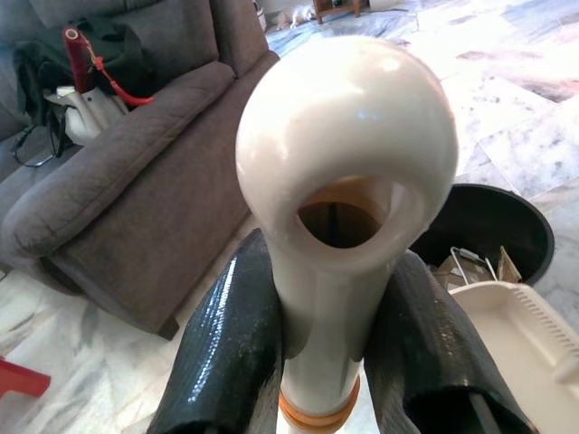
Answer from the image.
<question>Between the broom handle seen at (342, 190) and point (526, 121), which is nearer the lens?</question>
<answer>The broom handle seen at (342, 190) is nearer the lens.</answer>
